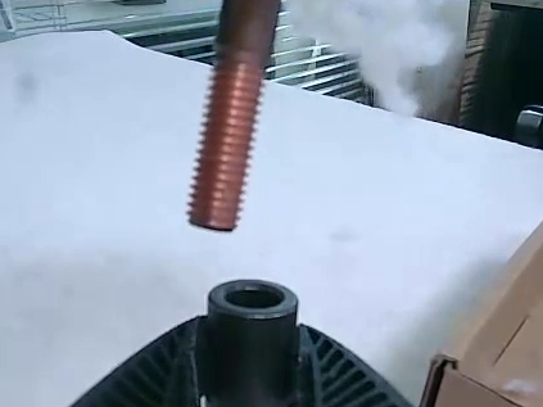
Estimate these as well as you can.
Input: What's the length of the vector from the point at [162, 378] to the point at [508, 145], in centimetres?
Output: roughly 37.3 centimetres
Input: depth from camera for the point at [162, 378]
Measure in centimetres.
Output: That's 10.6 centimetres.
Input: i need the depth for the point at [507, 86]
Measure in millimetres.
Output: Somewhere near 1531 millimetres.
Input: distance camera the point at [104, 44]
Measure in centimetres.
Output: 63.5 centimetres or so.
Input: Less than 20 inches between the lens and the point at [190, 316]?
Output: yes
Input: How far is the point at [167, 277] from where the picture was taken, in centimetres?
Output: Somewhere near 25.1 centimetres.
